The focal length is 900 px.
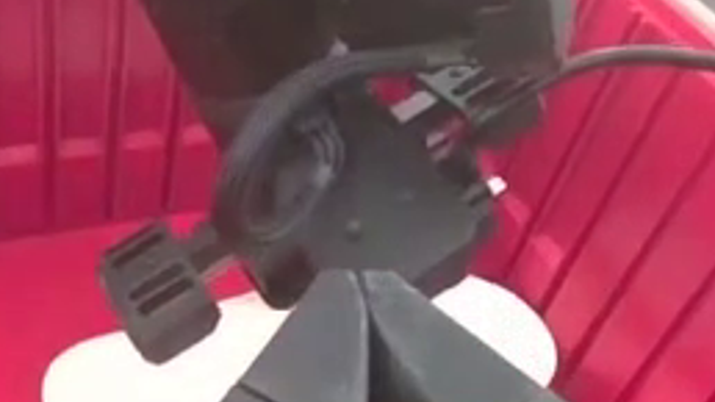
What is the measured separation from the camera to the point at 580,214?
1.388ft

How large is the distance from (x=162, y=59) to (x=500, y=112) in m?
0.181

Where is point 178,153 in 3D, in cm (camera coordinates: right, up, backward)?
(-9.8, 2.6, -48.1)

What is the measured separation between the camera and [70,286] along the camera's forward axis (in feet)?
1.507

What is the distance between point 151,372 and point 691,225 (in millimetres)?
243

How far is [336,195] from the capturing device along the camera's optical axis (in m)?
0.297

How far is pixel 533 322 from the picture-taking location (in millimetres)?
455

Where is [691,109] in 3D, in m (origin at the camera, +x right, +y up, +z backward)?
(0.128, 0.035, -0.360)

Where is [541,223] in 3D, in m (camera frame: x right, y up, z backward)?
(0.088, -0.011, -0.447)

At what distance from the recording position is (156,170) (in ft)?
1.582

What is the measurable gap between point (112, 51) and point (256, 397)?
0.370 meters

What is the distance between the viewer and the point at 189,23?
27.8 centimetres

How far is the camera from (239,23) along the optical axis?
27.8cm

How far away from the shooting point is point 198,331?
327 mm

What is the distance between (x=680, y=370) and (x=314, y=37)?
0.217m

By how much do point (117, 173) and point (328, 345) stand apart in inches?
15.83

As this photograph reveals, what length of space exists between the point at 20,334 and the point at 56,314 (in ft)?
0.068

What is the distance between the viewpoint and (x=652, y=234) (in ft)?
1.276
